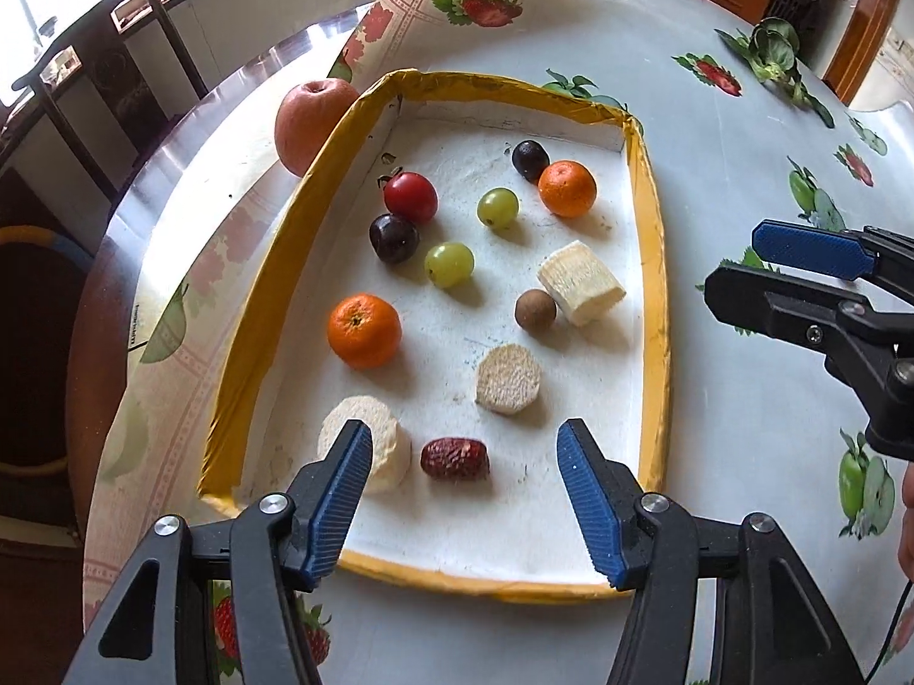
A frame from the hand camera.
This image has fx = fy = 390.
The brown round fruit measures 2 centimetres across.
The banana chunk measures 4 centimetres across.
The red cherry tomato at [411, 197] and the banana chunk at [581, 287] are 11 centimetres apart.
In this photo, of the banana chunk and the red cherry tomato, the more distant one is the red cherry tomato.
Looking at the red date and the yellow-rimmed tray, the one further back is the yellow-rimmed tray.
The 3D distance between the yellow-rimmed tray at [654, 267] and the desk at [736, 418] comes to 10 centimetres.
